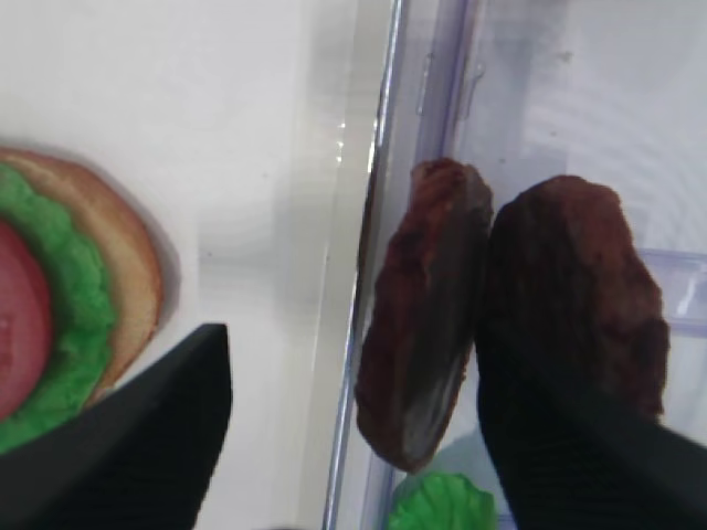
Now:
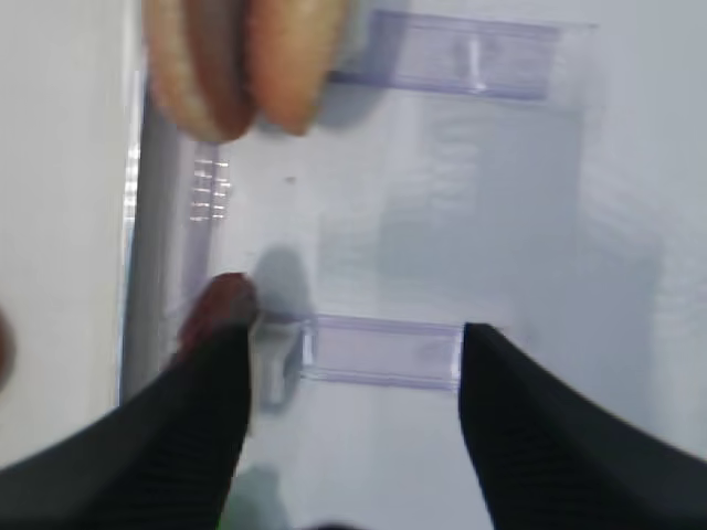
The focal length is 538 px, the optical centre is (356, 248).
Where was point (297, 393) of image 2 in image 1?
hidden
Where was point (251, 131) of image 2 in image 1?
out of view
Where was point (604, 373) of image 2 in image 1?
out of view
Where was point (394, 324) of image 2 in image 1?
[682, 253]
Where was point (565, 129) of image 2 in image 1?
out of view
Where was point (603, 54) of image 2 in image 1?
out of view
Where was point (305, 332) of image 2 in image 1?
hidden
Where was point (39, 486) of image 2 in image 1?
on the gripper
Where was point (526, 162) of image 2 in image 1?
out of view
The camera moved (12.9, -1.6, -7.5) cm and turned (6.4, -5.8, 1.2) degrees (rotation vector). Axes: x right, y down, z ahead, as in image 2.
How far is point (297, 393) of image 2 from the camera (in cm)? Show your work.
In image 1: hidden, so can't triangulate
Depth ≈ 27.8 cm
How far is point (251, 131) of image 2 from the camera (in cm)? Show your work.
In image 1: out of view, so can't triangulate
Depth ≈ 25.9 cm
